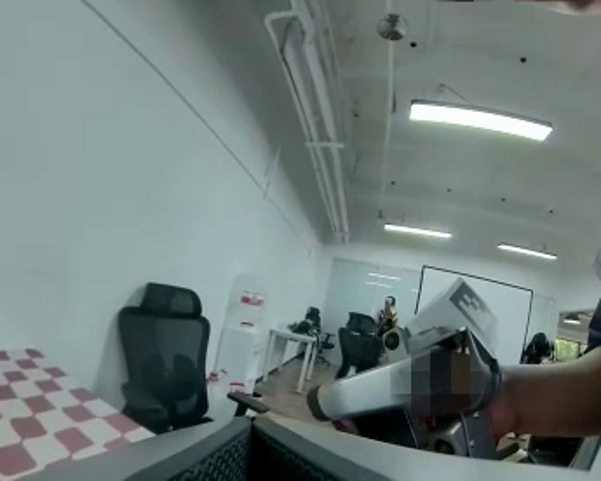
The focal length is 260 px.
Question: does the spot at <452, 126> exceed 4.4 meters in distance from the camera
Reply YES or NO.
Answer: NO

Question: does the spot at <443, 337> exceed 0.11 meters in distance from the camera
Reply YES or NO.
Answer: YES

Question: does the spot at <445, 218> exceed 10 meters in distance from the camera
Reply YES or NO.
Answer: NO

Question: does the spot at <328, 232> exceed 2 meters in distance from the camera
Reply YES or NO.
Answer: YES

Question: does the spot at <243, 218> exceed 1.7 meters in distance from the camera
Reply YES or NO.
Answer: YES

